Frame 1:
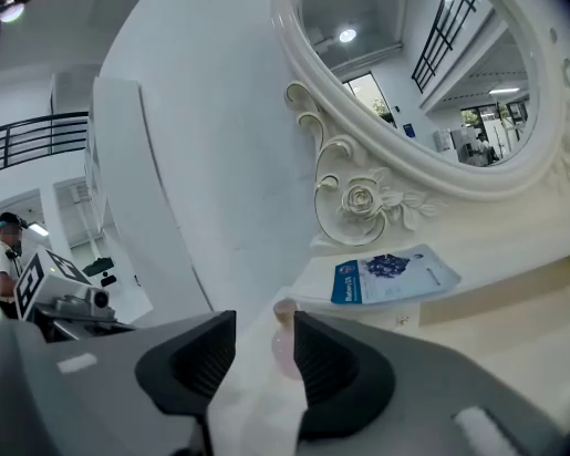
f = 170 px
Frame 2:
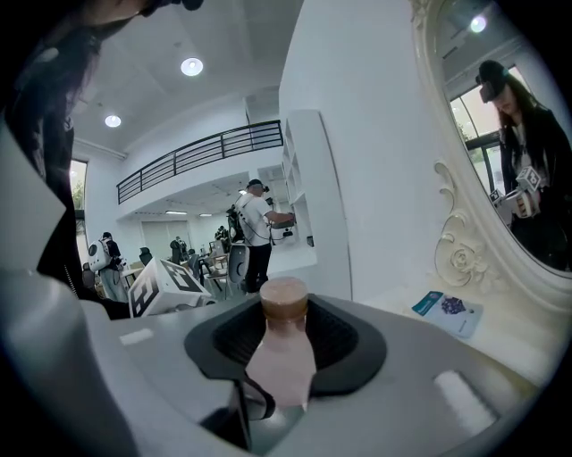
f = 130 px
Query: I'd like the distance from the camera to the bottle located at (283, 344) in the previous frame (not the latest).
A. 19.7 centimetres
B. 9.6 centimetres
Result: A
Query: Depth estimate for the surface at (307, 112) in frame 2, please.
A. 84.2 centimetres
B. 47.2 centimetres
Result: A
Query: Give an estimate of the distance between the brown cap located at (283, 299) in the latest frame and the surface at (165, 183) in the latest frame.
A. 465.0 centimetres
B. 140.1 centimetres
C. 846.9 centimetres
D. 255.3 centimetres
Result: A
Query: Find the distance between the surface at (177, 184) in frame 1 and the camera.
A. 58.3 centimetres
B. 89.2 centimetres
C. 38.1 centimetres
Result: A
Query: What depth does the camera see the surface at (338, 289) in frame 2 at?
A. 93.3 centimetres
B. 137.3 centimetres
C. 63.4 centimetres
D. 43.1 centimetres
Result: A
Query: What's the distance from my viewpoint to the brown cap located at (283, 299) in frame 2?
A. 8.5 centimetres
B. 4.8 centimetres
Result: A
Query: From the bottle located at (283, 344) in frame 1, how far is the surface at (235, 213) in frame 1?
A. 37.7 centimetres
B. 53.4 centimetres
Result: A
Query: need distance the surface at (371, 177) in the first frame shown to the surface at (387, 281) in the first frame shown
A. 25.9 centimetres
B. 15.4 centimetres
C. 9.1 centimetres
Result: B
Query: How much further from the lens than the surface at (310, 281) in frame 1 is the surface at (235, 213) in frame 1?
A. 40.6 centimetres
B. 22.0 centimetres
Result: B
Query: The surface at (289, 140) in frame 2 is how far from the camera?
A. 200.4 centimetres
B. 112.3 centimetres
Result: B
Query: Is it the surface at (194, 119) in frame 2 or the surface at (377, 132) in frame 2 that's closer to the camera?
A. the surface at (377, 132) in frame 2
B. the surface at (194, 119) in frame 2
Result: A
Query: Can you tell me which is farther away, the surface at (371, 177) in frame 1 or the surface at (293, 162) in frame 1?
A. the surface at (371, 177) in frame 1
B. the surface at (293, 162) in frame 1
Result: B
